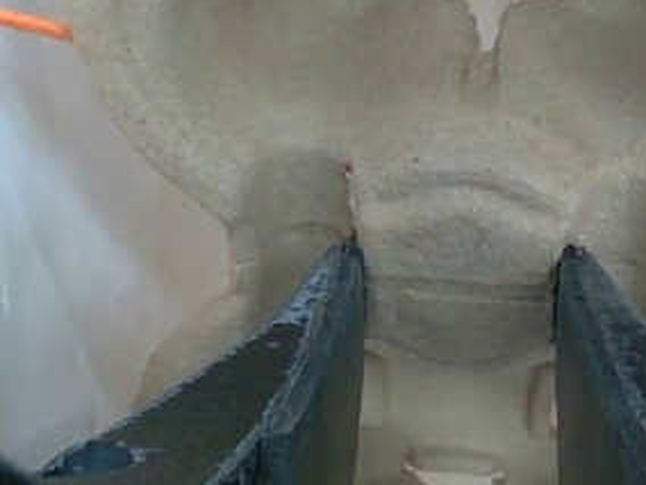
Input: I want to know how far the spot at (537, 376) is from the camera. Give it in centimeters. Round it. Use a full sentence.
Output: The image puts the spot at (537, 376) at a depth of 15 centimetres.
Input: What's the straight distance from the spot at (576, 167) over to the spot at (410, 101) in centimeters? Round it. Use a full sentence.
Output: The segment joining the spot at (576, 167) and the spot at (410, 101) has a length of 3 centimetres.
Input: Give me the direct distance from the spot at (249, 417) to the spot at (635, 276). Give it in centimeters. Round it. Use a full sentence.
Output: The distance from the spot at (249, 417) to the spot at (635, 276) is 7 centimetres.
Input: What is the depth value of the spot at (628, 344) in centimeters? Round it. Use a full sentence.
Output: The distance from the camera to the spot at (628, 344) is 10 centimetres.
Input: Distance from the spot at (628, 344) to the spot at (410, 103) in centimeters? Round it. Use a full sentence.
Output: The real-world distance between the spot at (410, 103) and the spot at (628, 344) is approximately 6 centimetres.
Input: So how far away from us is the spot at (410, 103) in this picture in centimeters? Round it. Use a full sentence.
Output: The image puts the spot at (410, 103) at a depth of 14 centimetres.
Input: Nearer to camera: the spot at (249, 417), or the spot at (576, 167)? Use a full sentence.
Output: Of the spot at (249, 417) and the spot at (576, 167), the shallower in depth is the spot at (249, 417).
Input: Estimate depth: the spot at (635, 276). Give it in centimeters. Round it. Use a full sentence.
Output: The spot at (635, 276) appears at a camera distance of 14 centimetres.
